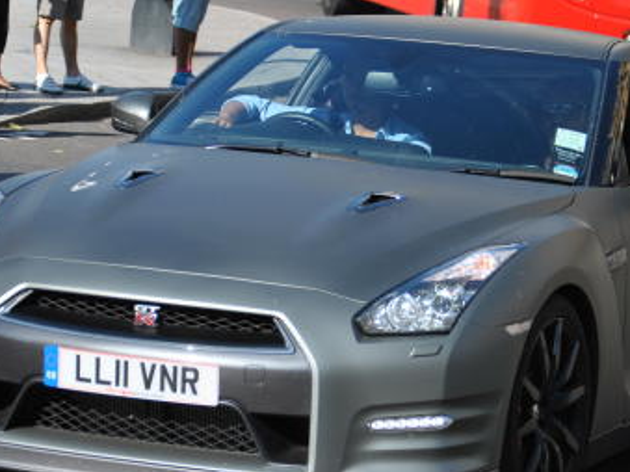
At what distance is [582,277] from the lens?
6.65 metres

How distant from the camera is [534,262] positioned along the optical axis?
6.39 m

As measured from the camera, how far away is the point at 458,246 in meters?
6.35

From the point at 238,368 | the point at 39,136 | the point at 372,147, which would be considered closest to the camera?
the point at 238,368

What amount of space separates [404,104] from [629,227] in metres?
0.83

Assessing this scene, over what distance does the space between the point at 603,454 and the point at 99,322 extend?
1.75 m

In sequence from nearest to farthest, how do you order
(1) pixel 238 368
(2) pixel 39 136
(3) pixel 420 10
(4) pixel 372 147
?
(1) pixel 238 368 < (4) pixel 372 147 < (2) pixel 39 136 < (3) pixel 420 10

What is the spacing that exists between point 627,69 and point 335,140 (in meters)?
1.07

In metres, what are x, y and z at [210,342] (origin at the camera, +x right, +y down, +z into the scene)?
(-0.27, 0.27, 6.02)

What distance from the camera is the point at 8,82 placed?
19.1m

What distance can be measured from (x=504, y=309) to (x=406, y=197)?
629 mm

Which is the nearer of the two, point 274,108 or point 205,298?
point 205,298

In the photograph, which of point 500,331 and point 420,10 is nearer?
point 500,331

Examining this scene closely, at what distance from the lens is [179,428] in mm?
6149

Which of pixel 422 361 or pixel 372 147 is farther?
pixel 372 147

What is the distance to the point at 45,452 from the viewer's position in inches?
243

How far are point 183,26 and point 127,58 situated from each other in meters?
2.44

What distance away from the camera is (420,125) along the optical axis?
7.36 meters

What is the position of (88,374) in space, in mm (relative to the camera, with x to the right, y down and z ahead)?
(-585, 357, 6067)

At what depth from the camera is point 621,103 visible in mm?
7554

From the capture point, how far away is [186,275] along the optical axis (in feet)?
20.1

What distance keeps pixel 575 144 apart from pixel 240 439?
1.77 meters

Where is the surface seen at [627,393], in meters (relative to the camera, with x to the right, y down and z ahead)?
(0.96, 0.48, 7.16)
